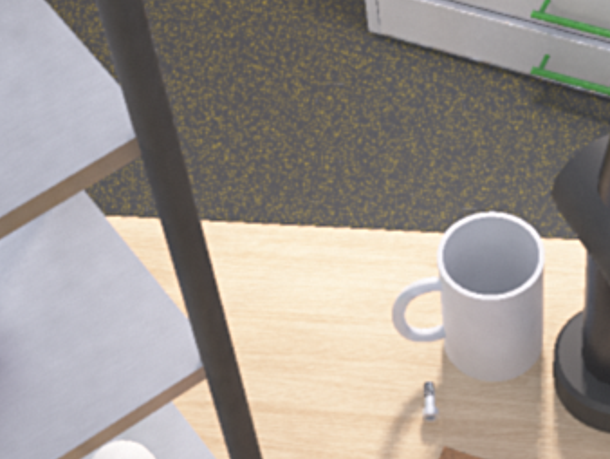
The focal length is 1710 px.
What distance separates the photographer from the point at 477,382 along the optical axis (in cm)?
123.9

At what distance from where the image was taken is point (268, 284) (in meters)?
1.309

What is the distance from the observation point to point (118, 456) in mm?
1158

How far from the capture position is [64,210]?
1082 millimetres

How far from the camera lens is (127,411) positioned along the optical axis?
989 millimetres

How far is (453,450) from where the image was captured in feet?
3.860
